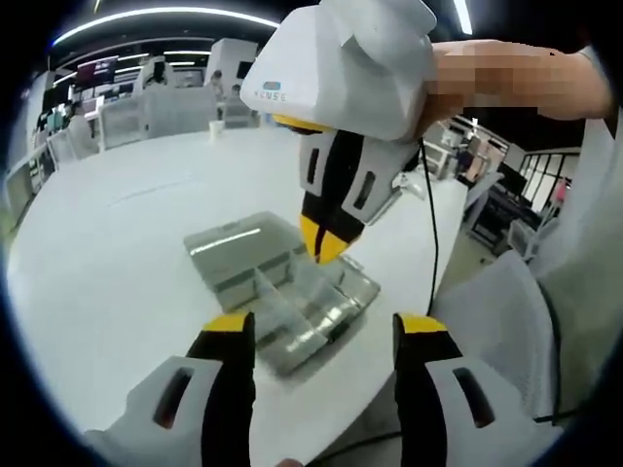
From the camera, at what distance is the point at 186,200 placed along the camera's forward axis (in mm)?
372

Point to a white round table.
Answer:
[107,243]

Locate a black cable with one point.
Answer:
[434,224]

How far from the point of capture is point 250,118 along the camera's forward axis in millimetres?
2658

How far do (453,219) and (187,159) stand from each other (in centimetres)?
95.8

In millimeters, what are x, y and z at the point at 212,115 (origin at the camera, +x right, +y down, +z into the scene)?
(-673, -692, 1025)

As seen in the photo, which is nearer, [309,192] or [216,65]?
[309,192]

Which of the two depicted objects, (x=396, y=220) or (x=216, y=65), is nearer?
(x=396, y=220)

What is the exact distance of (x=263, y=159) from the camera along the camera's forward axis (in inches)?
26.17

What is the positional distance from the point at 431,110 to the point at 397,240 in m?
0.372

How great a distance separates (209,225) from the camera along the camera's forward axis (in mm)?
332

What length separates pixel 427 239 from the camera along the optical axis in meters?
0.471

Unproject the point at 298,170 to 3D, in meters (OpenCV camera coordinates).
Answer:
(-0.070, -0.175, 0.634)

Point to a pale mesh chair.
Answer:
(495, 310)

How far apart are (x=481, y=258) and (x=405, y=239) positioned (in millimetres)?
2656

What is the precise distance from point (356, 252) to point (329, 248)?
21.8 cm

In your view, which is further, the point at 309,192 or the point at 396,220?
the point at 396,220

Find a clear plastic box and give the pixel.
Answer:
[282, 291]

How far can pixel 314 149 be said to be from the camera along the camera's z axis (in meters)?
0.139

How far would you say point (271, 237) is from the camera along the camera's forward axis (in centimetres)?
31.7

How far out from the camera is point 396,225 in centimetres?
49.3
